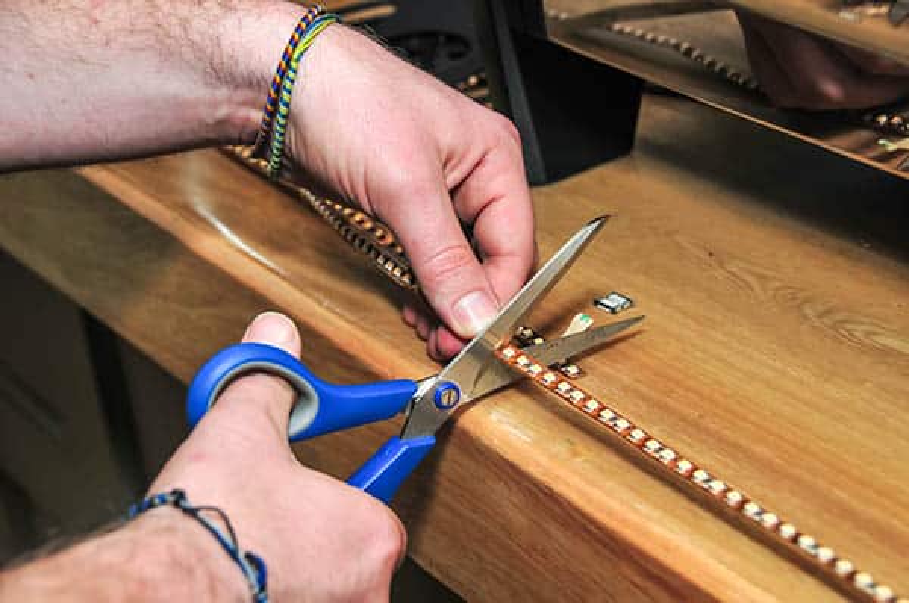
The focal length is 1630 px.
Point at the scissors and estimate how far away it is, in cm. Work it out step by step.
Pixel: (405, 394)
Endpoints: (191, 421), (641, 317)
Size in the image = √((641 − 191)² + (421 − 317)²) = 462 px
Actual size ≈ 17.7 cm
Distance = focal length × actual size ÷ size in the image = 1630 × 17.7 ÷ 462 = 62.4 cm
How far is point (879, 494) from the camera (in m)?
0.622
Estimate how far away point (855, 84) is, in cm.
70.6
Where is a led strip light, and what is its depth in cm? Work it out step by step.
Pixel: (596, 408)
Endpoints: (232, 147), (905, 602)
Size in the image = √((905 − 232)² + (602 − 147)²) = 812 px
Actual size ≈ 31.2 cm
Distance = focal length × actual size ÷ size in the image = 1630 × 31.2 ÷ 812 = 62.6 cm
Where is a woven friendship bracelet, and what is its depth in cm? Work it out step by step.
Pixel: (288, 93)
Endpoints: (268, 176), (318, 17)
Size in the image = √((318 − 268)² + (176 − 17)²) = 167 px
Actual size ≈ 7.3 cm
Distance = focal length × actual size ÷ size in the image = 1630 × 7.3 ÷ 167 = 71.3 cm
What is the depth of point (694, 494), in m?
0.623
